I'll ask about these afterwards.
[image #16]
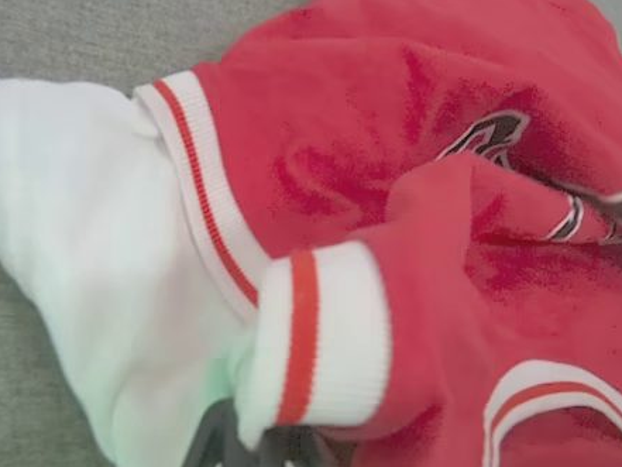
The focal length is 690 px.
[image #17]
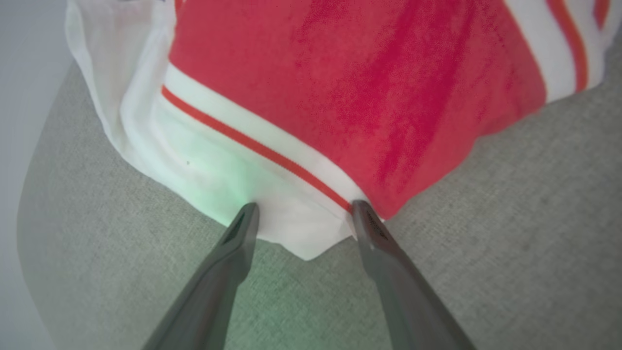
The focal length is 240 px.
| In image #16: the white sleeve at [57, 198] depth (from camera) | 5.2 in |
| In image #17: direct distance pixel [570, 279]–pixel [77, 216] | 10.5 in |
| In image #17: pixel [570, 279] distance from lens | 2.8 in |
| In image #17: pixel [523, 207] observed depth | 3.0 in |
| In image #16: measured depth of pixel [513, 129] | 8.7 in |
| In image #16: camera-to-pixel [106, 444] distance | 4.8 in |
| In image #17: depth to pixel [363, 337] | 3.7 in |
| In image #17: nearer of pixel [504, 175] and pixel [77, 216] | Pixel [504, 175] |
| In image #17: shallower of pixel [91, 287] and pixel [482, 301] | Pixel [482, 301] |
